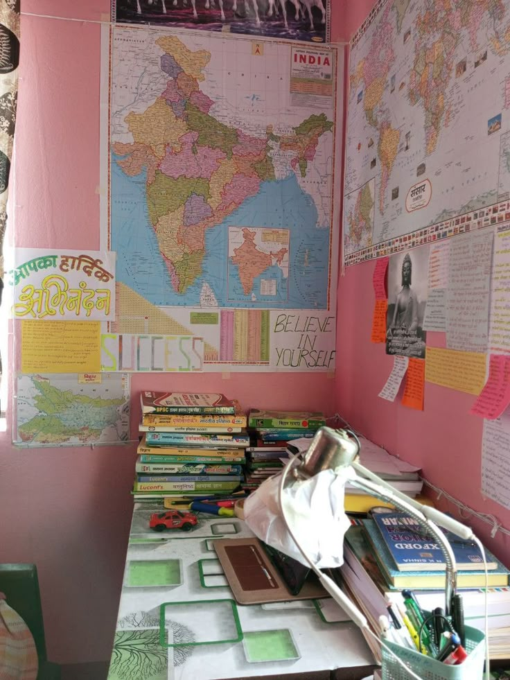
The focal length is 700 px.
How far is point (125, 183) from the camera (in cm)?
165.9
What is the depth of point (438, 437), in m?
1.241
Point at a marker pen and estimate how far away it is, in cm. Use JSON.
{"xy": [419, 623], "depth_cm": 89.4}
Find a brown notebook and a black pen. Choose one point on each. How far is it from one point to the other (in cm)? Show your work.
Brown notebook: at (258, 573), depth ≈ 114.5 cm
Black pen: at (458, 617), depth ≈ 82.9 cm
Difference in the image plane ≈ 24.0 cm
Depth difference = 114.5 - 82.9 = 31.6 cm
Total distance = √(difference in the image plane² + depth difference²) = √(24.0² + 31.6²) = 39.7 cm
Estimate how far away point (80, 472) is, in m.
1.685
